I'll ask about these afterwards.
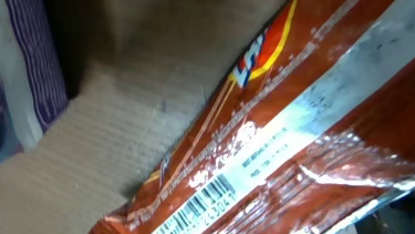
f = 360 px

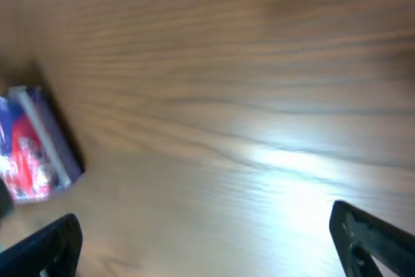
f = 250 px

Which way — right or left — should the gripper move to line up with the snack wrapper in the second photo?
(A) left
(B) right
A

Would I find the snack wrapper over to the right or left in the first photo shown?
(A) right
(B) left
A

